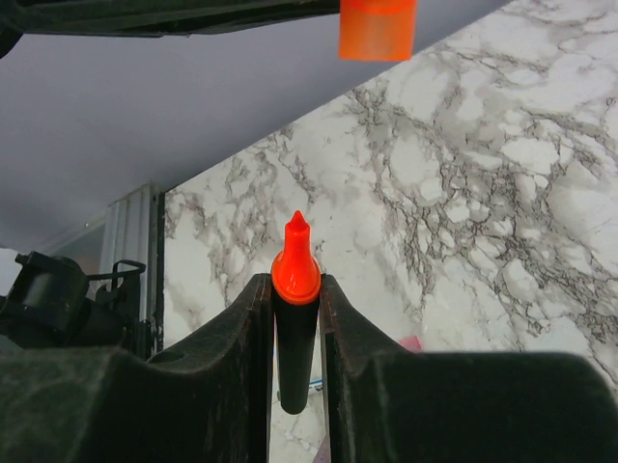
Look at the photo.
The stubby black marker at (x=294, y=338) lies at roughly 135 millimetres from the camera.
The segment joining the cap at (x=378, y=29) and the stubby black marker at (x=294, y=338) has a length of 100 millimetres.
The depth of the cap at (x=378, y=29) is 73 millimetres.
Measured from the camera, the farther of the spot at pixel (x=71, y=185) and the spot at pixel (x=259, y=331) is the spot at pixel (x=71, y=185).
